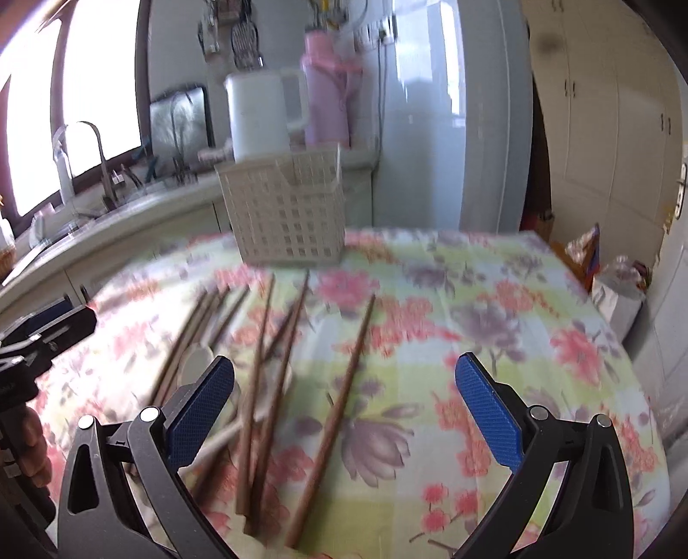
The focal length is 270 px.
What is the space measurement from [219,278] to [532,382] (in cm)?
39.8

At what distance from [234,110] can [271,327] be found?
1.786 ft

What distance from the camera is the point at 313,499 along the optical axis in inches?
5.06

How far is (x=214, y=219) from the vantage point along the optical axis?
574 mm

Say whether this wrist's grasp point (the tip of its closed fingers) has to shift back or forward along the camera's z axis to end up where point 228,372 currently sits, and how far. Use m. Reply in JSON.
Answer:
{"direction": "back", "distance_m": 0.029}

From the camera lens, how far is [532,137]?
48.8cm

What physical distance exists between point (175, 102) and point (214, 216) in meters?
0.671

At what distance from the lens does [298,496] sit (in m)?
0.130

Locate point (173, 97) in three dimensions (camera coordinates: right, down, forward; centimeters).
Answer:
(-69.0, -74.8, 69.0)

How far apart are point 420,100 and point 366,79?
0.720ft

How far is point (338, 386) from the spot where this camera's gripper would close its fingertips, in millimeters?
89

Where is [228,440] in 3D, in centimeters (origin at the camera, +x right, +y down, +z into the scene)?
(-8.8, 11.8, 16.1)

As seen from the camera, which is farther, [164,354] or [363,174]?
[363,174]

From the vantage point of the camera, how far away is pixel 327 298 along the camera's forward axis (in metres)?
0.300

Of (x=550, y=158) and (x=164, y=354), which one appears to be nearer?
(x=164, y=354)

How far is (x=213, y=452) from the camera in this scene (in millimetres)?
149

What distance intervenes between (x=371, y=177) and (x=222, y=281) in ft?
1.871

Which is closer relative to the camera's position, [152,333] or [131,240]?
[152,333]

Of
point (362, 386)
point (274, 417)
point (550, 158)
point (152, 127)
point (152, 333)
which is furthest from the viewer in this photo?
point (550, 158)

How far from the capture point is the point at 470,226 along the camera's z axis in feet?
1.874

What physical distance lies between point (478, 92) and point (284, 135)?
46.2 centimetres

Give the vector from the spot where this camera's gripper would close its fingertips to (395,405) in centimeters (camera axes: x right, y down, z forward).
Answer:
(3.7, 5.7, 5.7)

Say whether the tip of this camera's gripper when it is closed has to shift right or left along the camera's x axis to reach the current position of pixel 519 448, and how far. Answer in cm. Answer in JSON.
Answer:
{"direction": "right", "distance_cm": 4.9}

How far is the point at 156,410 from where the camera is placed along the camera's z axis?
62 millimetres

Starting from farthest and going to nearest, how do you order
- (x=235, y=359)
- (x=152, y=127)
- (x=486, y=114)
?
(x=152, y=127), (x=486, y=114), (x=235, y=359)

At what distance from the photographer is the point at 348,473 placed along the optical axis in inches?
5.70

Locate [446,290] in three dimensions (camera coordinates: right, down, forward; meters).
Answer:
(0.119, 0.007, 0.298)
